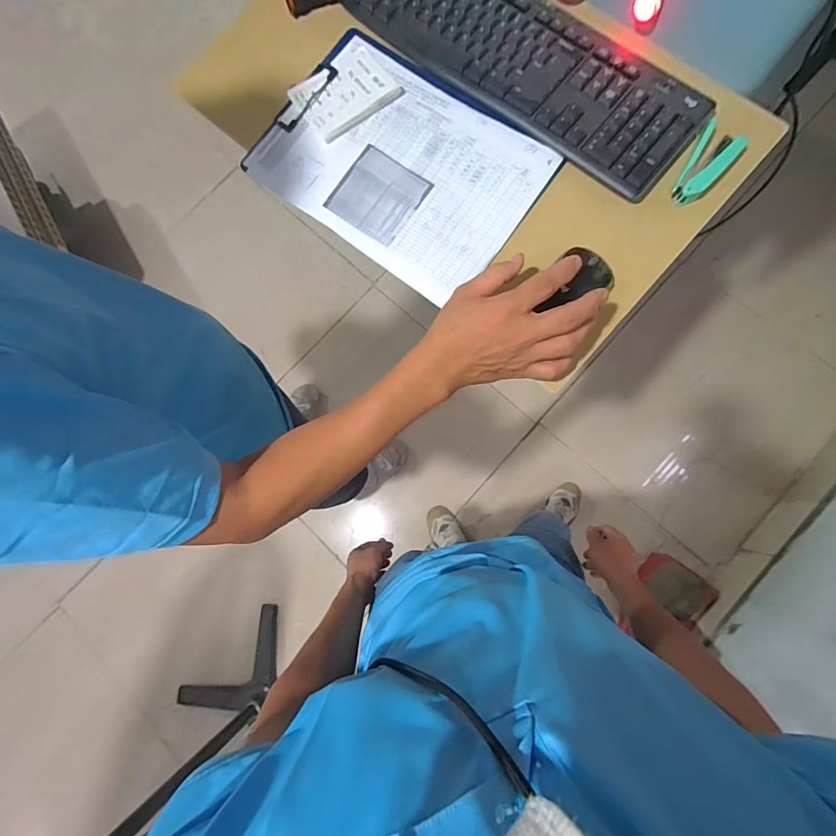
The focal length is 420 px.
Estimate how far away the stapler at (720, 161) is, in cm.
44.0
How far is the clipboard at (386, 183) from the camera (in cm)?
47.7
